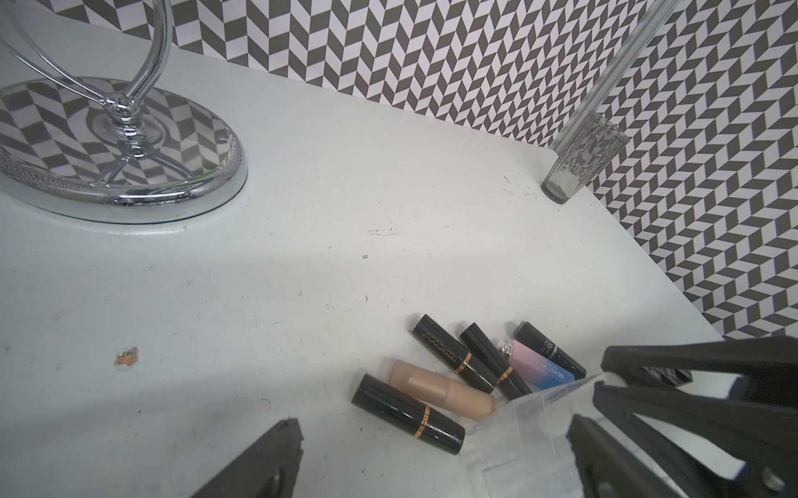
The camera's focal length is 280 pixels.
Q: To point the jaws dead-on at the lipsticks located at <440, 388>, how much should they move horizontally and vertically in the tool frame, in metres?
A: right 0.013 and down 0.088
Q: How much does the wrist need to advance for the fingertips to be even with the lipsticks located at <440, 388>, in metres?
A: 0.092
